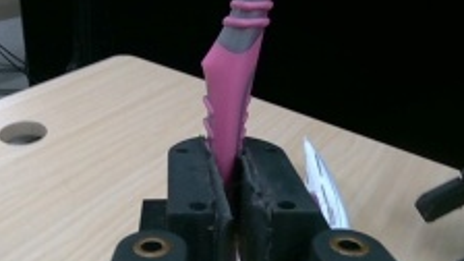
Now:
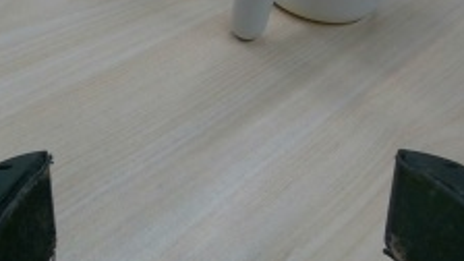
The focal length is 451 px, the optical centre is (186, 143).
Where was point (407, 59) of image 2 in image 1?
out of view
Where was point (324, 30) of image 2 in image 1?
out of view
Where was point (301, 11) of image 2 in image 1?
out of view
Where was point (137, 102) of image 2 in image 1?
out of view
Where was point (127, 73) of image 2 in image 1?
out of view
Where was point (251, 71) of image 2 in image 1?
out of view
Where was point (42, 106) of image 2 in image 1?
out of view
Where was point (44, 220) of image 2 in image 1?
on the gripper
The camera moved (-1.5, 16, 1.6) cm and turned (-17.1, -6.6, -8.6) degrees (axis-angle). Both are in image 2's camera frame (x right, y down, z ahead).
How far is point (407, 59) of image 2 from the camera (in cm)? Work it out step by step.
Same point in image 1: out of view, so can't triangulate
Depth ≈ 23.7 cm
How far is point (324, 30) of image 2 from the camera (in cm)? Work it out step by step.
Same point in image 1: out of view, so can't triangulate
Depth ≈ 24.5 cm
